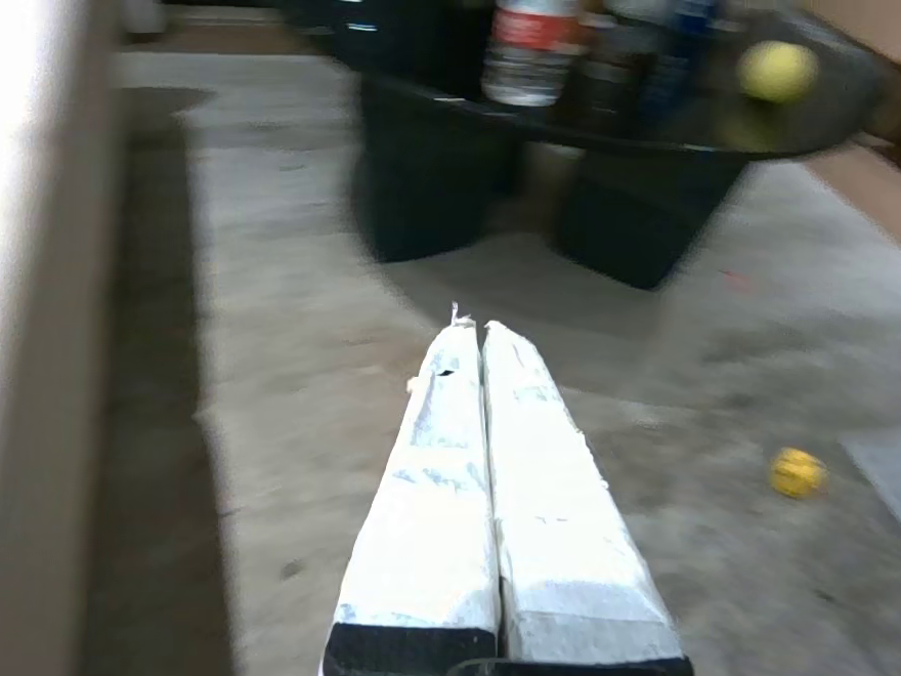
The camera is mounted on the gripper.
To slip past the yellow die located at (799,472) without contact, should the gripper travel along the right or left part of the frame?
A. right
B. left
B

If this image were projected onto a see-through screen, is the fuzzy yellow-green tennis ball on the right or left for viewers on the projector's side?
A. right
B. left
A

